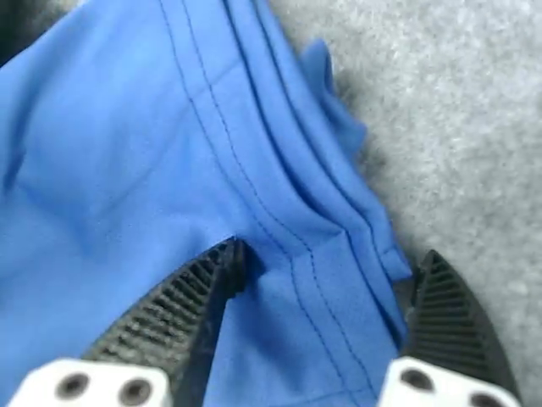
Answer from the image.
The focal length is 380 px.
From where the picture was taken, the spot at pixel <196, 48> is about 12 cm away.
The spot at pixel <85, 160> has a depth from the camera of 15 cm.
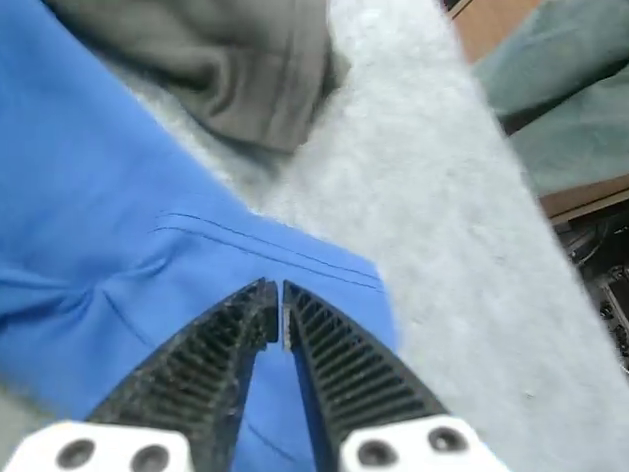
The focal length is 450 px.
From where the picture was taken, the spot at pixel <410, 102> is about 29 cm away.
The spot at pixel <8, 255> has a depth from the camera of 16 cm.
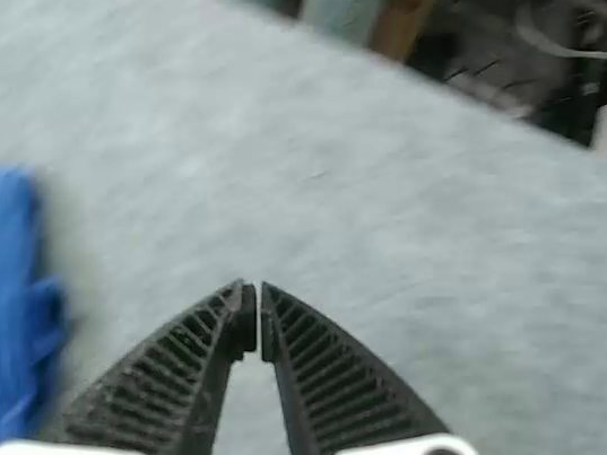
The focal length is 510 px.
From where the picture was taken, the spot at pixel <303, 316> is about 12 cm away.
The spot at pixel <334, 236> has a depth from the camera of 25 cm.
